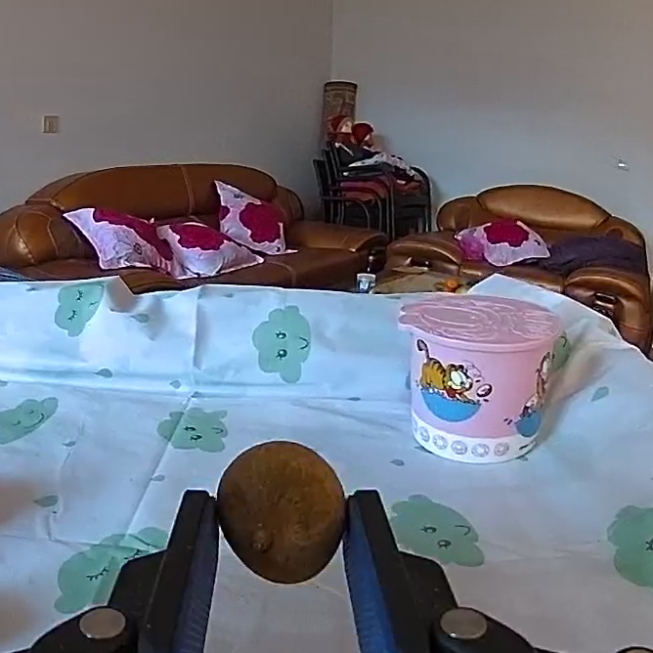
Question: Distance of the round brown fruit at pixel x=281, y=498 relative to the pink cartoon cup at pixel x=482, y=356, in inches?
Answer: around 9.6 in

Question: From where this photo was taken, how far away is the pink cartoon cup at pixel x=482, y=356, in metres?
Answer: around 0.325 m

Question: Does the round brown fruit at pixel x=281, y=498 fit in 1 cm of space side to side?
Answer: no

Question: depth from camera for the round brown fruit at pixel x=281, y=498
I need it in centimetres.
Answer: around 11.3 cm

